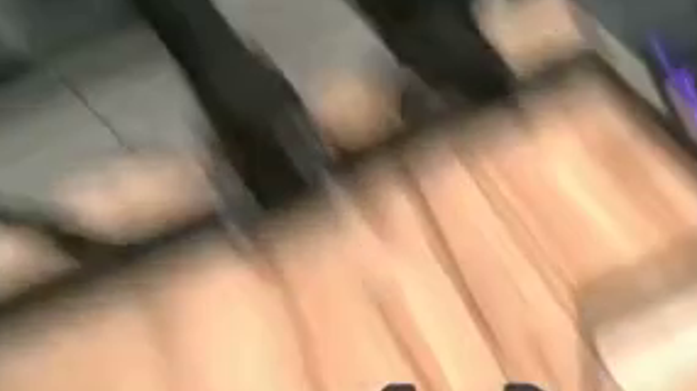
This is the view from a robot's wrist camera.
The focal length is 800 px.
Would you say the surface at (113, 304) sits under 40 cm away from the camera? no
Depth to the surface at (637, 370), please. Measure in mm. 411
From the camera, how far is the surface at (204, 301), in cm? 74.7
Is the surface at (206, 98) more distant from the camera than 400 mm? yes
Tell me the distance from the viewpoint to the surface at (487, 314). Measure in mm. 648
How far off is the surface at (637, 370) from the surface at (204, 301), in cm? 44.4
